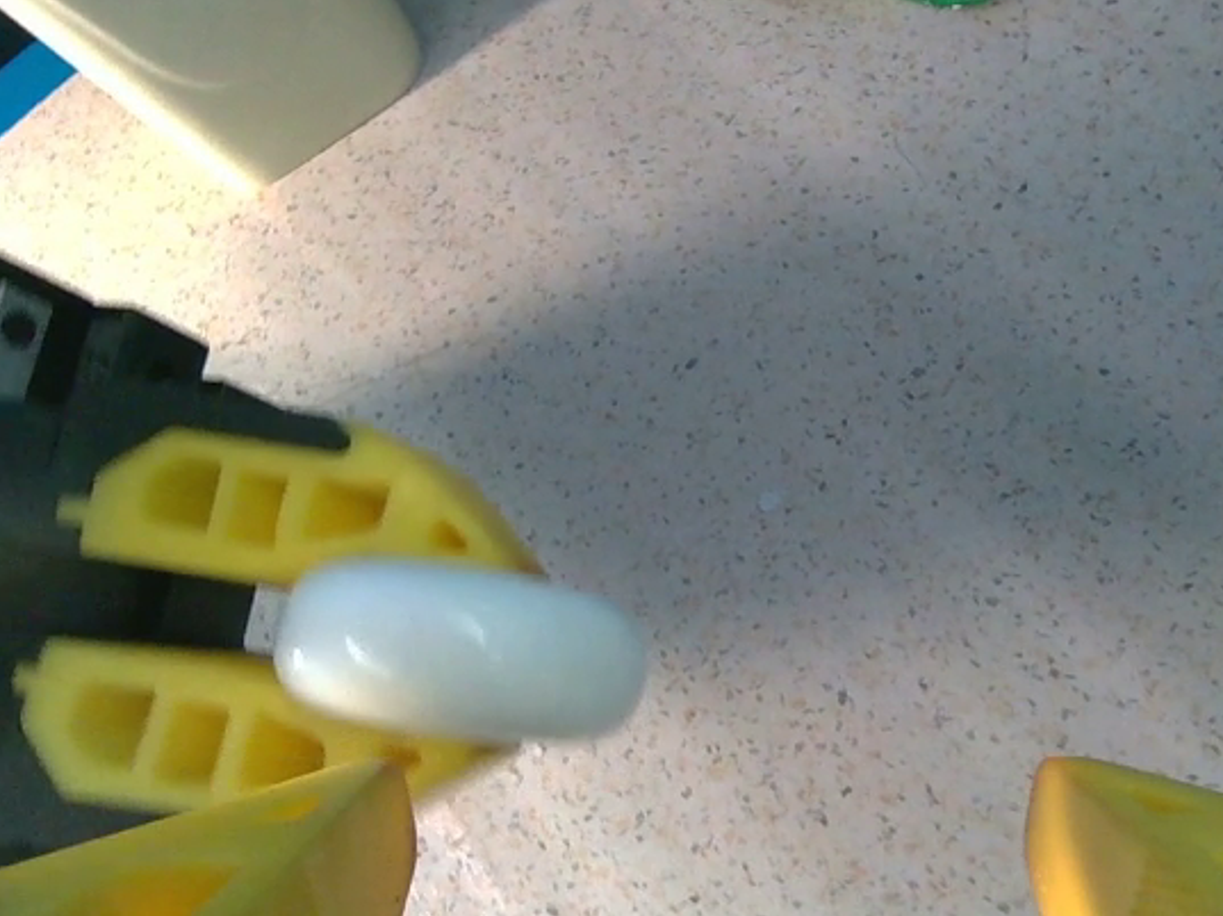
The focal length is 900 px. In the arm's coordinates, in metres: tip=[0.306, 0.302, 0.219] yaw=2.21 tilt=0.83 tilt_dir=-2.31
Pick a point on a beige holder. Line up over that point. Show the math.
Beige holder: at (201, 33)
Where the gripper would land: (851, 802)
Error right in the picture ≈ -0.235 m
Error up in the picture ≈ 0.289 m
Picture right, in the arm's axes = (cos(yaw), sin(yaw)) = (cos(2.21), sin(2.21)) = (-0.597, 0.803)
Picture up, in the arm's axes = (-sin(yaw), cos(yaw)) = (-0.803, -0.597)
Move = error right × picture right + error up × picture up = -0.235 × (-0.597, 0.803) + 0.289 × (-0.803, -0.597) = (-0.092, -0.361) m
Target = tip + move = (0.306, 0.302) + (-0.092, -0.361) = (0.214, -0.059) m
Length of the move = √((-0.092)² + (-0.361)²) = 0.373 m
Lined up already (within 0.02 m)? 0.373 ≥ 0.02, so no
